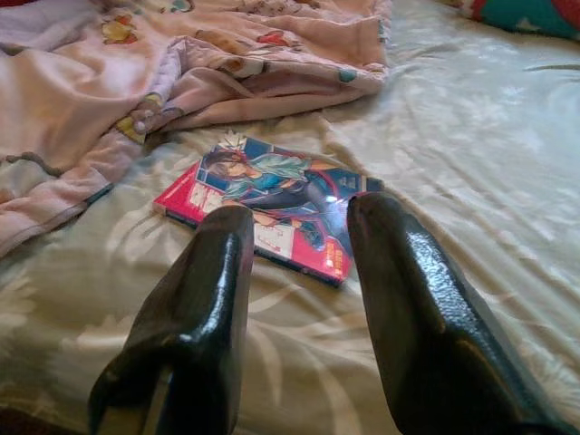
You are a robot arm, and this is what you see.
Give me the range from the camera to pixel x=557, y=111. In centimeters, please. A rough figure will do. -> 60
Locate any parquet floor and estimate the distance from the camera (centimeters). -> Not in frame
For my depth test, please say which of pixel x=391, y=51 and pixel x=516, y=285 is the farther object. -> pixel x=391, y=51
